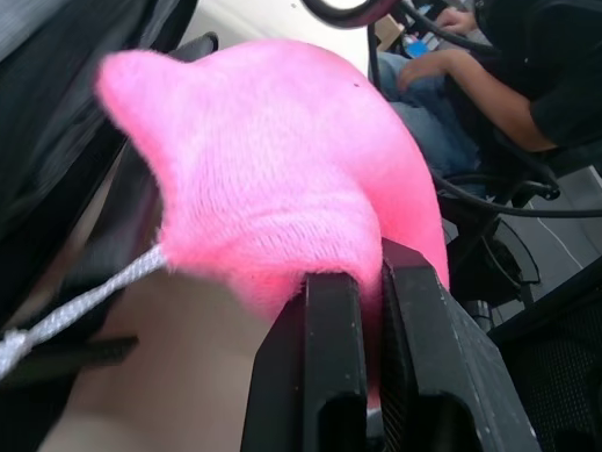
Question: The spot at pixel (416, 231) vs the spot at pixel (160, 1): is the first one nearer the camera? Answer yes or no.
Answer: yes

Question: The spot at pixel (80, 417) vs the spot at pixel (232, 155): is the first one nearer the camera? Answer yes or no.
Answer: no

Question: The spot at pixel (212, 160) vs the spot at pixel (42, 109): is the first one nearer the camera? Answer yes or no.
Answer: yes

